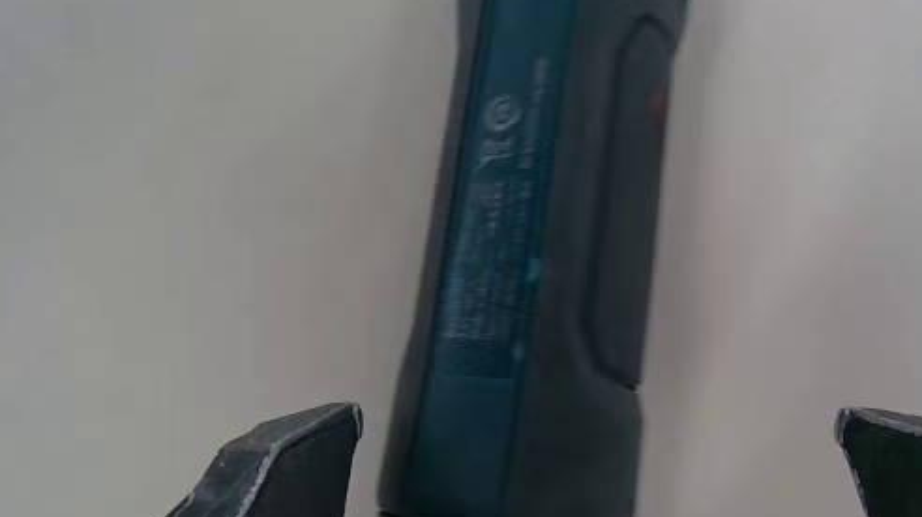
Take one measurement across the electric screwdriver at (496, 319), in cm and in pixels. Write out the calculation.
Actual span ≈ 3.1 cm
Opposite edges: (416, 311), (643, 334)
Span in the image = √((643 − 416)² + (334 − 311)²) = 228 px
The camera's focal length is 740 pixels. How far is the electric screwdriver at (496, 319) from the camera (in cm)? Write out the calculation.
Distance = focal length × actual span / span in the image = 740 × 3.1 / 228 = 10.1 cm
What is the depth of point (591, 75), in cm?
10.0
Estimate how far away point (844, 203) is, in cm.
12.2
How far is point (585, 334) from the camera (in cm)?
9.7
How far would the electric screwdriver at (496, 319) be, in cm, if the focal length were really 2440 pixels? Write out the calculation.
Distance = focal length × actual span / span in the image = 2440 × 3.1 / 228 = 33.2 cm
